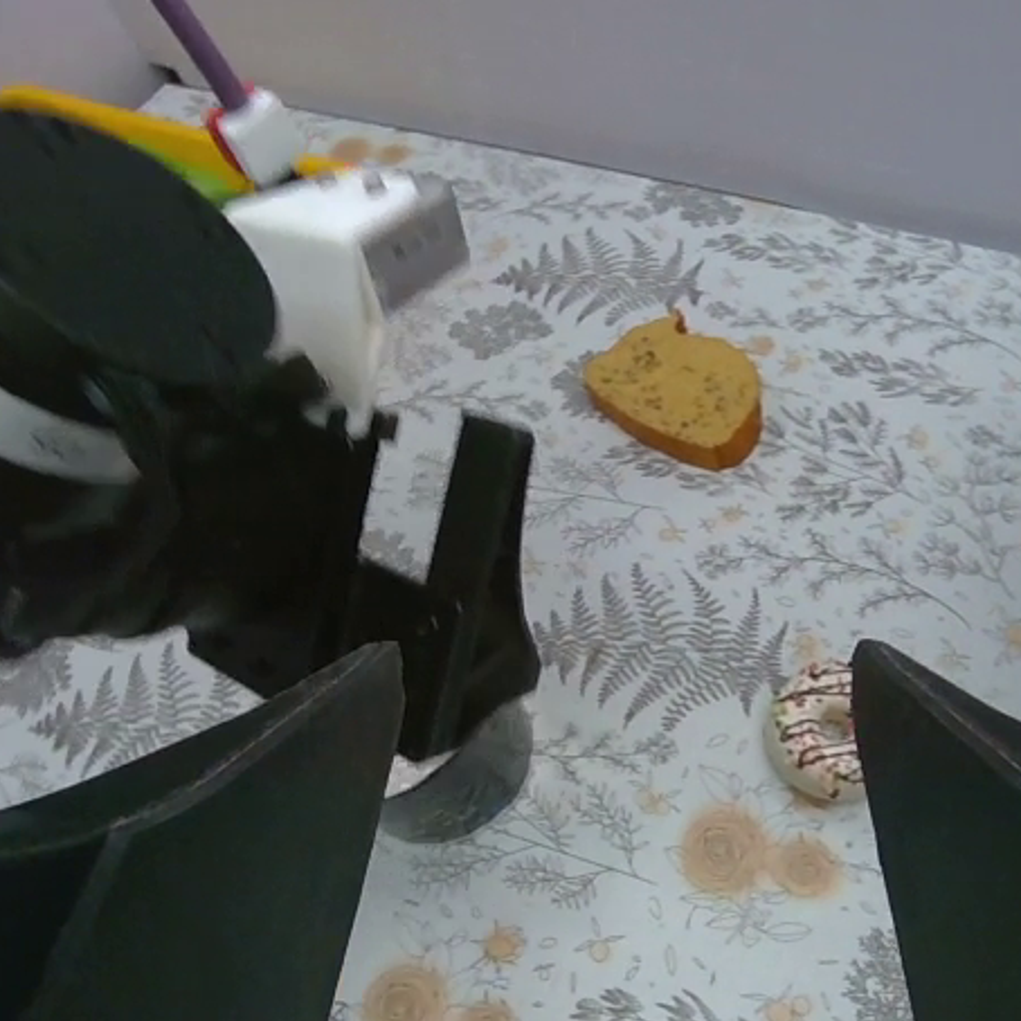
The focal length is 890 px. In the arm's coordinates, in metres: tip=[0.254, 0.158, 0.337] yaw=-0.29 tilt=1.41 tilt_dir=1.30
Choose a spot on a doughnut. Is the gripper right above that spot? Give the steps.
Doughnut: pixel (808, 741)
Where the gripper would land: (694, 928)
Gap right in the picture: about 0.060 m
Gap up in the picture: about 0.083 m
Picture right, in the arm's axes = (cos(yaw), sin(yaw)) = (cos(-0.29), sin(-0.29)) = (0.958, -0.286)
Picture up, in the arm's axes = (-sin(yaw), cos(yaw)) = (0.286, 0.958)
Move = gap right * picture right + gap up * picture up = 0.060 * (0.958, -0.286) + 0.083 * (0.286, 0.958) = (0.081, 0.062) m
New position = tip + move = (0.254, 0.158) + (0.081, 0.062) = (0.335, 0.220) m
Length of the move = sqrt(0.081^2 + 0.062^2) = 0.102 m
Lined up (within 0.02 m)? 0.102 >= 0.02, so no
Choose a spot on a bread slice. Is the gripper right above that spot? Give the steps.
Bread slice: pixel (684, 392)
Where the gripper would land: (694, 928)
Gap right in the picture: about 0.004 m
Gap up in the picture: about 0.312 m
Picture right, in the arm's axes = (cos(yaw), sin(yaw)) = (cos(-0.29), sin(-0.29)) = (0.958, -0.286)
Picture up, in the arm's axes = (-sin(yaw), cos(yaw)) = (0.286, 0.958)
Move = gap right * picture right + gap up * picture up = 0.004 * (0.958, -0.286) + 0.312 * (0.286, 0.958) = (0.093, 0.298) m
New position = tip + move = (0.254, 0.158) + (0.093, 0.298) = (0.347, 0.456) m
Length of the move = sqrt(0.093^2 + 0.298^2) = 0.312 m
Lined up (within 0.02 m)? 0.312 >= 0.02, so no
